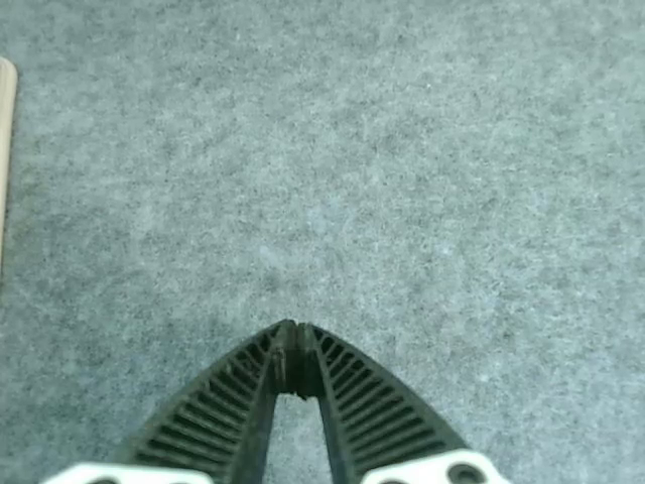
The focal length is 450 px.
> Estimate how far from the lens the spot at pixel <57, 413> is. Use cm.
16.3 cm.
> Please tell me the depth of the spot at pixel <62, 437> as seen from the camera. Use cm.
16.0 cm.
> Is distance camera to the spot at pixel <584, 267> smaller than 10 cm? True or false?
False.
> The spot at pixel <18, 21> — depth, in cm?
25.1 cm.
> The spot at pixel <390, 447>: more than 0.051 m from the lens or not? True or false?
True.
